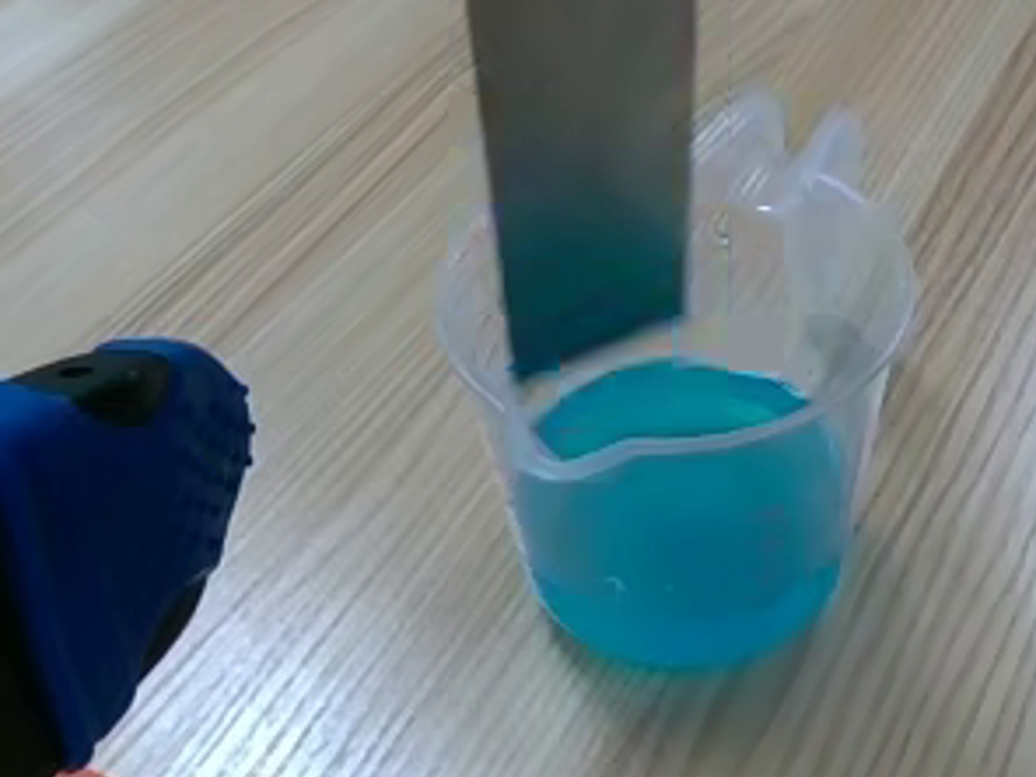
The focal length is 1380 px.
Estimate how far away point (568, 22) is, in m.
0.223
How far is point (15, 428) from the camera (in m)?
0.085
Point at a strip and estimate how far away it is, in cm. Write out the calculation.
Position in the image: (575, 33)
Edges: (470, 39), (695, 8)
Span in the image = sqrt((695 - 470)**2 + (39 - 8)**2) = 227 px
Physical span ~ 3.7 cm
Depth = focal length * physical span / span in the image = 1380 * 3.7 / 227 = 22.5 cm
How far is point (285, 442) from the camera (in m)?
0.364
